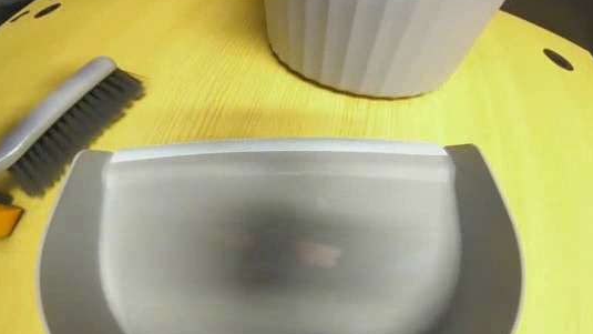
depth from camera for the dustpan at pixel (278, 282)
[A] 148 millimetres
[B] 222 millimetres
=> A
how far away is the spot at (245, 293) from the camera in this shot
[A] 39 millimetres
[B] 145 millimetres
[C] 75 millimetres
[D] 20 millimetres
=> B
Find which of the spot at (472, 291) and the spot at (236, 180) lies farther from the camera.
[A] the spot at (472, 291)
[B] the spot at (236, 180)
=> B
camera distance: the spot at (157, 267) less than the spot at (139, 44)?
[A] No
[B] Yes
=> B
